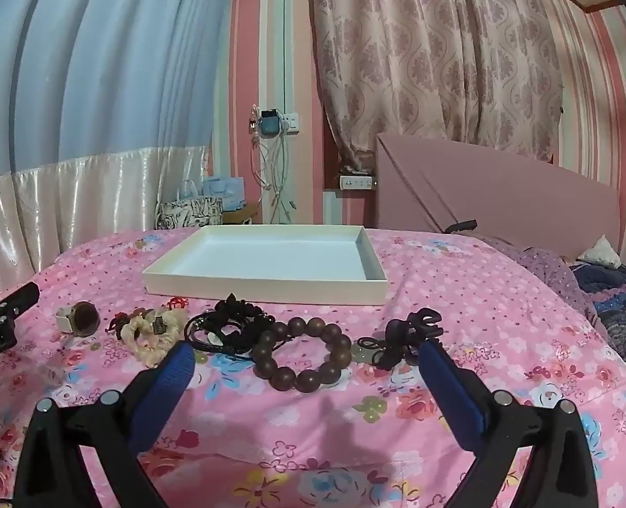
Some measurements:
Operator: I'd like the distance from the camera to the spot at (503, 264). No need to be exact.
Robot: 0.43 metres
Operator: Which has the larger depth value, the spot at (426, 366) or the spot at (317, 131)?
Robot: the spot at (317, 131)
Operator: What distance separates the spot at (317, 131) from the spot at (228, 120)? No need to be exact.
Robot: 0.43 metres
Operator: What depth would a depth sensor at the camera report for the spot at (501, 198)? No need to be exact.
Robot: 1.06 metres
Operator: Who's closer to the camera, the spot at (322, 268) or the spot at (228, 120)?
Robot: the spot at (322, 268)
